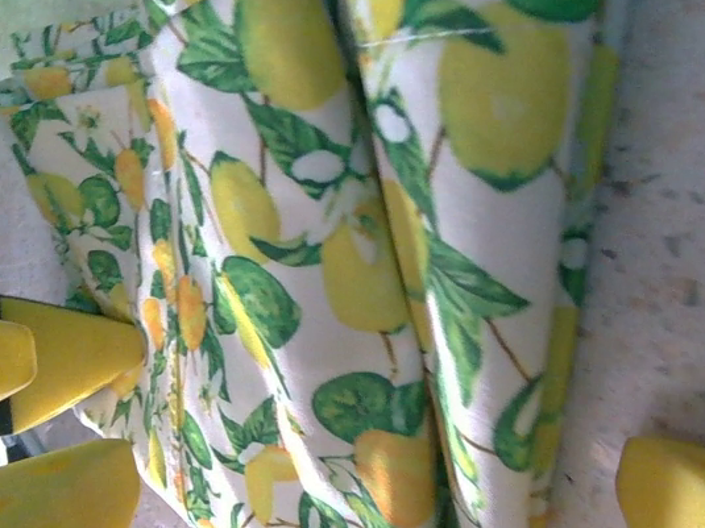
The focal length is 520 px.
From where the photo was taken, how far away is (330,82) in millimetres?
89

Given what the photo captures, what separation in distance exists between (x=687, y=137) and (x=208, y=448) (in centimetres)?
15.4

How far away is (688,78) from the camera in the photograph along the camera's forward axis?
0.078 metres

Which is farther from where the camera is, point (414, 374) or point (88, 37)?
point (88, 37)

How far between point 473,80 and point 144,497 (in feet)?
0.955

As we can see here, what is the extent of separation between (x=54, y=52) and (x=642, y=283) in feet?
0.818

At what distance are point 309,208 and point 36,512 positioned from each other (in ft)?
0.202

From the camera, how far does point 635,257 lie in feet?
0.289

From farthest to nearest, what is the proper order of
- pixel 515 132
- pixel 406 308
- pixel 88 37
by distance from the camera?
1. pixel 88 37
2. pixel 406 308
3. pixel 515 132

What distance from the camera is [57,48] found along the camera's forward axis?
228 millimetres

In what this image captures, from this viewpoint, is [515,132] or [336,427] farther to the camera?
[336,427]

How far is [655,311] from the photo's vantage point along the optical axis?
8.8 centimetres

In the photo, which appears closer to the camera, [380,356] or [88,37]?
[380,356]

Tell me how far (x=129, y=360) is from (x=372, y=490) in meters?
0.153

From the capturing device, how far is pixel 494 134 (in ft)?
0.238

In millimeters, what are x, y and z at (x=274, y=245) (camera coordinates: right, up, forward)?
(-15, 4, 100)

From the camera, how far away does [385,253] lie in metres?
0.097

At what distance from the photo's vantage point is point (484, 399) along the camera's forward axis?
87 millimetres

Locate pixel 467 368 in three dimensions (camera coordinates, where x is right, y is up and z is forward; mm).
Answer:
(19, -18, 86)

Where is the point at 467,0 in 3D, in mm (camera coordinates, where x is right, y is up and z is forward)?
(15, 36, 69)

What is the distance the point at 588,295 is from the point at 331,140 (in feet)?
0.182

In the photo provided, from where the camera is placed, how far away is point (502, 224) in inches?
3.01

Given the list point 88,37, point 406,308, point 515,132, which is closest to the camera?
point 515,132
